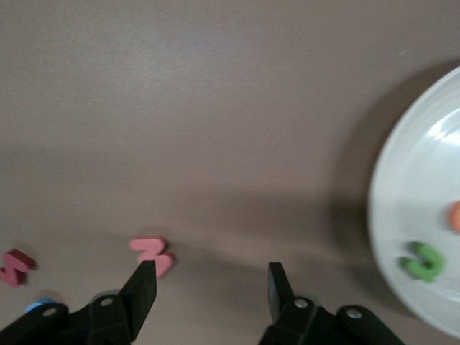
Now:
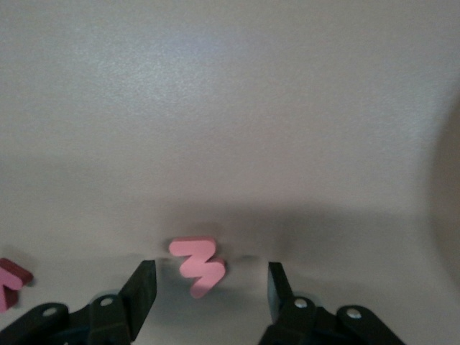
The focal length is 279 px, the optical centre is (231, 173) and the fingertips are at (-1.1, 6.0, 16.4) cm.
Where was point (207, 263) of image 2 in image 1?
[157, 255]
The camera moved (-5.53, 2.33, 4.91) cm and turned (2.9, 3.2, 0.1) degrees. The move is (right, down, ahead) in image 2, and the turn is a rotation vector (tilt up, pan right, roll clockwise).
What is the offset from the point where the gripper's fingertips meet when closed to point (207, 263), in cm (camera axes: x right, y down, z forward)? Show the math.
In image 1: (157, 255)
Lens distortion: small
With the camera's turn undone = (157, 255) rotated by (-2.9, -3.2, -0.1) degrees = (139, 272)
Disparity in x = 139 - 207 = -68 px
Pixels from centre = 139 - 231 = -92 px
Depth = (focal length * move right - pixels from centre * move ahead) / disparity = (279 * (-5.53) - (-92) * 4.91) / (-68) = (-1542.87 - (-451.72)) / (-68) = -1091.15 / (-68) = 16.0 cm
Right of the camera = (x - centre x) * depth / focal length = (207 - 231) * 16.0 / 279 = -1.4 cm
Down from the camera = (y - centre y) * depth / focal length = (263 - 173) * 16.0 / 279 = 5.2 cm
From the fingertips = (right, down, depth) - fingertips = (-1.4, 5.2, 16.0) - (-1.1, 6.0, 16.4) = (-0.3, -0.8, -0.4) cm
Would the fingertips close on that exact spot? yes
